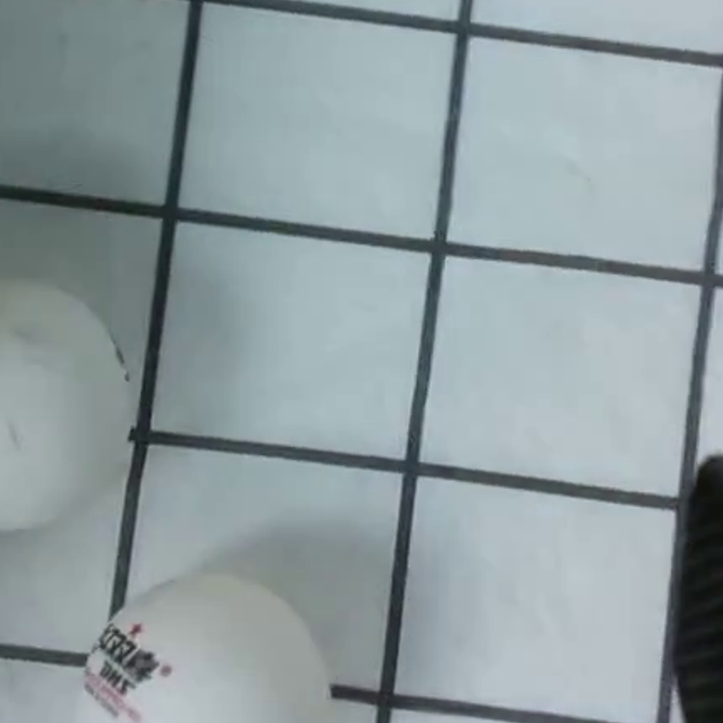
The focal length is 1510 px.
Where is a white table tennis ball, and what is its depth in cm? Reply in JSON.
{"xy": [2, 374], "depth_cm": 22.9}
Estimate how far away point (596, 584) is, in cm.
26.2
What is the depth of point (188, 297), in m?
0.264
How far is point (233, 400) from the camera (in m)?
0.263
